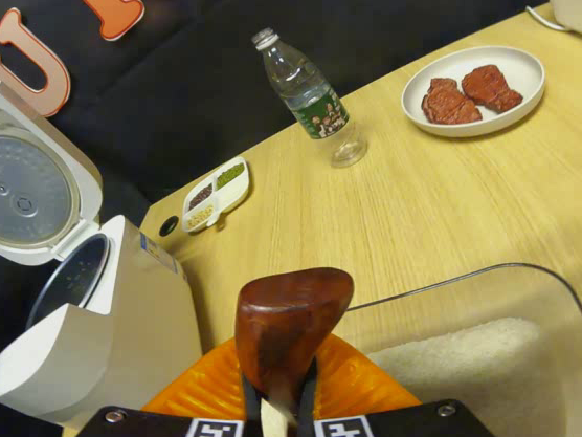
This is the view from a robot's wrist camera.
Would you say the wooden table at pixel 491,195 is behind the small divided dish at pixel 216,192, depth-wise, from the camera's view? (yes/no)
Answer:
no
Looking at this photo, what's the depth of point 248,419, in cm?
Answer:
It's 8.1cm away.
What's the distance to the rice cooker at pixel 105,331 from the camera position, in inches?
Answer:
Close to 8.1in.
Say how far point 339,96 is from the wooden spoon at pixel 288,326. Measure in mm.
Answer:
The distance is about 612mm.
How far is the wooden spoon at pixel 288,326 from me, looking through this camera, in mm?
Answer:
That's 86mm.
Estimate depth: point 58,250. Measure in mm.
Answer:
That's 404mm.
